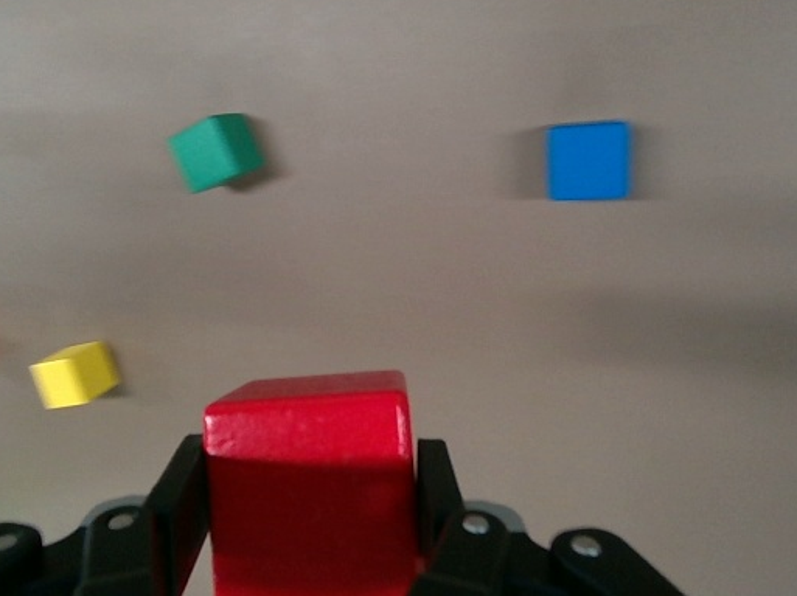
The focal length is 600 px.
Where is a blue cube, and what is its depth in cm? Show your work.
Pixel: (589, 155)
Edges: (547, 160), (629, 160)
Span in pixels = 629 - 547 = 82 px
Real span ≈ 5.1 cm
Depth = focal length × real span / span in pixels = 600 × 5.1 / 82 = 37.3 cm
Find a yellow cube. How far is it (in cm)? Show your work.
Pixel: (73, 374)
Edges: (66, 348), (84, 402)
Span in pixels = √((84 - 66)² + (402 - 348)²) = 57 px
Real span ≈ 5.9 cm
Depth = focal length × real span / span in pixels = 600 × 5.9 / 57 = 62.1 cm
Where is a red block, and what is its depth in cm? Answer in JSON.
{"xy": [309, 452], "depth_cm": 14.5}
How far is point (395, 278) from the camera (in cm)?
50.9
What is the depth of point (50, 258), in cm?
62.3
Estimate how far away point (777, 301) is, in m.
0.42
